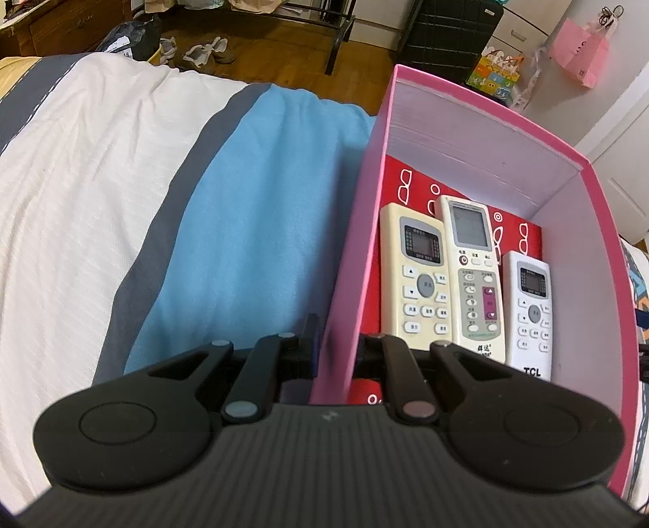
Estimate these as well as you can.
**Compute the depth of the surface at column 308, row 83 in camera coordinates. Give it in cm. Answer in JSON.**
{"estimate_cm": 102.6}

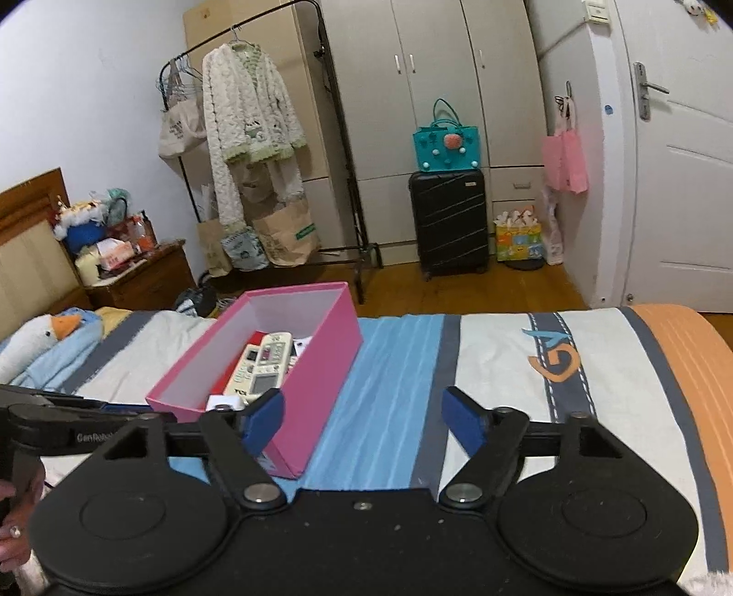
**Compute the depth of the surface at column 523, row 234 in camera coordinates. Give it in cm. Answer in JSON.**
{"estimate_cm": 162.0}

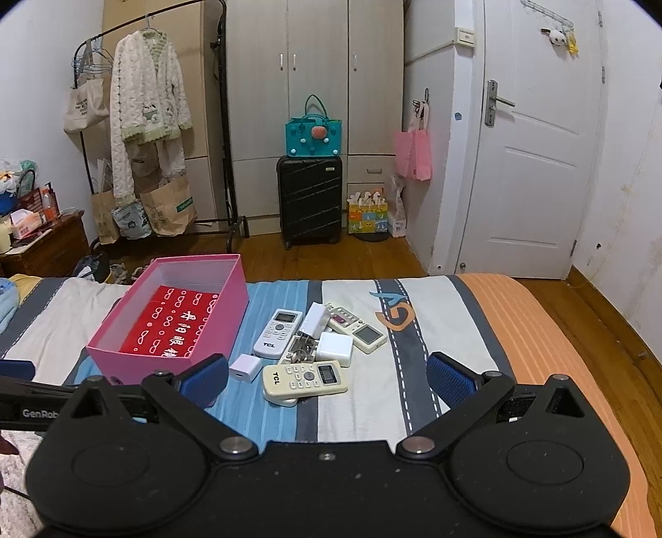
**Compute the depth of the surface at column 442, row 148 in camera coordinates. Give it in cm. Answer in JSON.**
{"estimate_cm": 128.2}

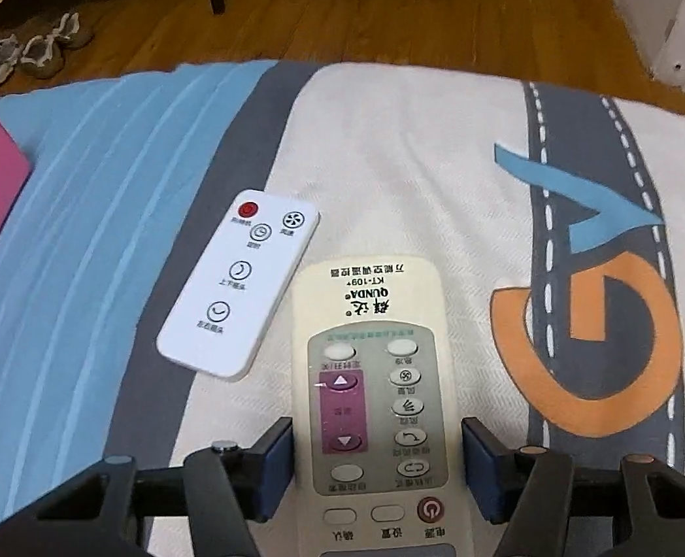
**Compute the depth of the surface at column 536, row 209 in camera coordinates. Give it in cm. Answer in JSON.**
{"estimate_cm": 20.0}

